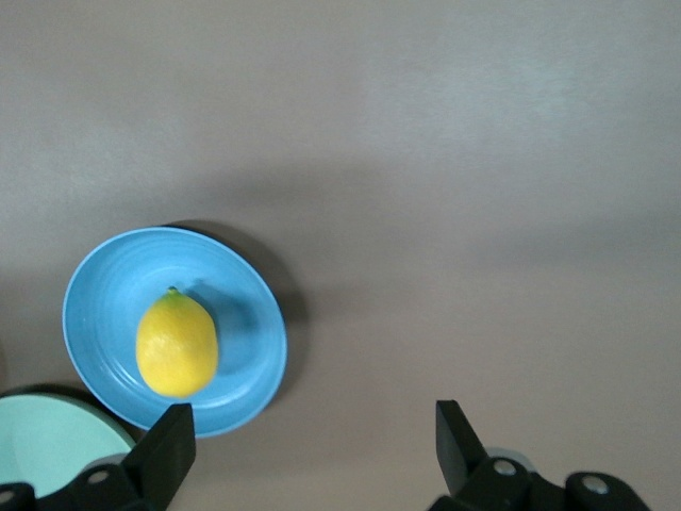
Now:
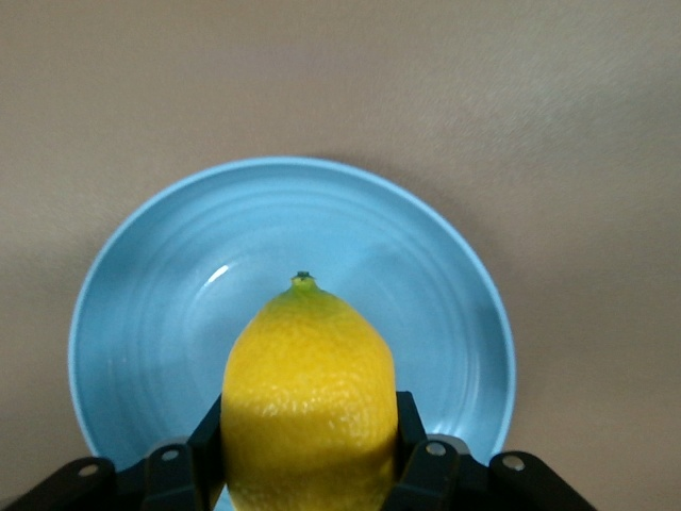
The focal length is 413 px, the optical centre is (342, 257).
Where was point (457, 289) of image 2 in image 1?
[259, 299]
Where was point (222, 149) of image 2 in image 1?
[144, 215]
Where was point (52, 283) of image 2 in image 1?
[52, 277]
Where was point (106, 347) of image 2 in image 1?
[80, 314]
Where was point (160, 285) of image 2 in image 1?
[109, 284]
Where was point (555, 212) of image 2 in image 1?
[319, 262]
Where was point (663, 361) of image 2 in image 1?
[378, 344]
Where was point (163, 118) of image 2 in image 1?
[112, 196]
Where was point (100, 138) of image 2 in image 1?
[79, 203]
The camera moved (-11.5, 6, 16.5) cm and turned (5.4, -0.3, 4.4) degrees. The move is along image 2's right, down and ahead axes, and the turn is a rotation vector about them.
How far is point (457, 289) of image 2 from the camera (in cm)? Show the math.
In image 1: (259, 299)
Lens distortion: small
Without the rotation = (259, 299) rotated by (-5.4, 0.3, -4.4) degrees = (265, 345)
Disparity in x = 265 - 457 = -192 px
Pixels from centre = 265 - 342 = -77 px
Depth = (focal length * move right - pixels from centre * move ahead) / disparity = (413 * (-11.5) - (-77) * 16.5) / (-192) = (-4749.5 - (-1270.5)) / (-192) = -3479 / (-192) = 18.1 cm
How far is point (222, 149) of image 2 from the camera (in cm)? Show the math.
In image 1: (144, 215)
Lens distortion: small
Without the rotation = (144, 215) rotated by (-5.4, 0.3, -4.4) degrees = (146, 269)
Disparity in y = 269 - 149 = 120 px
Pixels from centre = 269 - 257 = 12 px
Depth = (focal length * move down - pixels from centre * move ahead) / disparity = (413 * 6 - 12 * 16.5) / 120 = (2478 - 198) / 120 = 2280 / 120 = 19.0 cm
